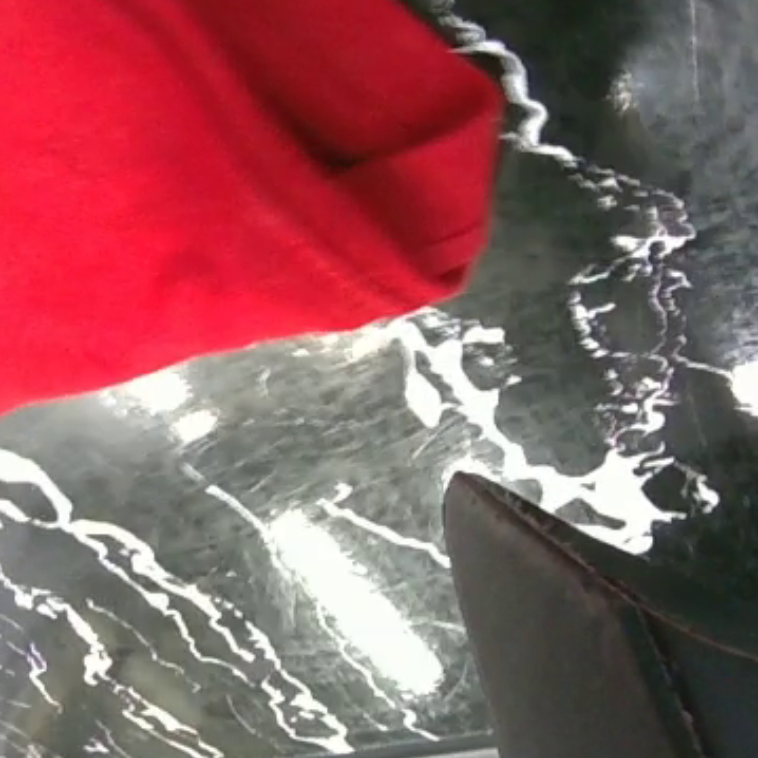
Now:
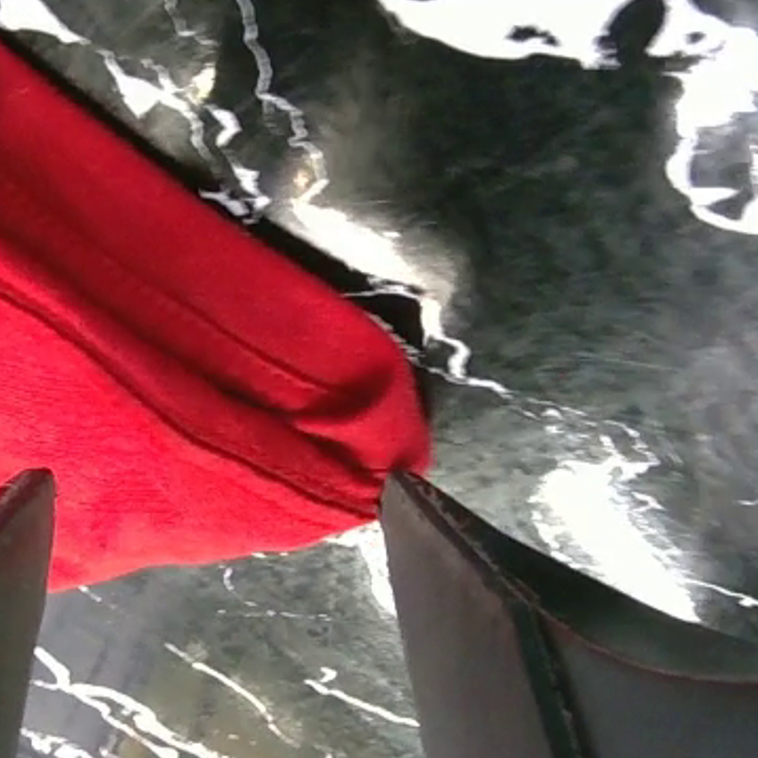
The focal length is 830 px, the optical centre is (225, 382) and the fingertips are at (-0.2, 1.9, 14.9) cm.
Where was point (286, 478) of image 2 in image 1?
[349, 254]
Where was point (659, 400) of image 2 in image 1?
[708, 167]
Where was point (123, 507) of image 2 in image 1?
[177, 283]
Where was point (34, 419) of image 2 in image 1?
[108, 184]
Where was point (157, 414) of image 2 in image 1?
[237, 166]
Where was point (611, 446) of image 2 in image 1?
[657, 219]
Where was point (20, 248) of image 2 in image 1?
out of view
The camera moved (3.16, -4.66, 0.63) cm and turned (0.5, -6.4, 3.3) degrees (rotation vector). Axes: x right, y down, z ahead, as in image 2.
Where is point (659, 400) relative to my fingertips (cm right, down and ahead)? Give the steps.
Match in image 1: (708, 167)
Lens distortion: small
Corrected for the turn = (708, 167) rotated by (-0.5, 6.4, -3.3) degrees = (825, 127)
Shift in y = 127 - 400 = -273 px
Pixels from centre = 127 - 382 = -255 px
Depth = (focal length · move down - pixels from centre · move ahead) / shift = (830 · (-4.66) - (-255) · 0.63) / (-273) = (-3867.8 - (-160.65)) / (-273) = -3707.15 / (-273) = 13.6 cm
Right of the camera = (x - centre x) · depth / focal length = (659 - 225) · 13.6 / 830 = 7.1 cm
Down from the camera = (y - centre y) · depth / focal length = (400 - 382) · 13.6 / 830 = 0.3 cm
From the fingertips = (right, down, depth) - fingertips = (7.1, 0.3, 13.6) - (-0.2, 1.9, 14.9) = (7.3, -1.6, -1.3) cm
Would the fingertips close on that exact spot? no
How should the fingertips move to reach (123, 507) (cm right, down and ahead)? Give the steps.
Match in image 1: (177, 283)
Lens distortion: small
Corrected for the turn = (177, 283) rotated by (-0.5, 6.4, -3.3) degrees = (264, 291)
Shift in y = 291 - 507 = -216 px
Pixels from centre = 291 - 382 = -91 px
Depth = (focal length · move down - pixels from centre · move ahead) / shift = (830 · (-4.66) - (-91) · 0.63) / (-216) = (-3867.8 - (-57.33)) / (-216) = -3810.47 / (-216) = 17.6 cm
Right of the camera = (x - centre x) · depth / focal length = (123 - 225) · 17.6 / 830 = -2.2 cm
Down from the camera = (y - centre y) · depth / focal length = (507 - 382) · 17.6 / 830 = 2.7 cm
From the fingertips = (right, down, depth) - fingertips = (-2.2, 2.7, 17.6) - (-0.2, 1.9, 14.9) = (-2.0, 0.8, 2.7) cm
Would the fingertips close on that exact spot? no
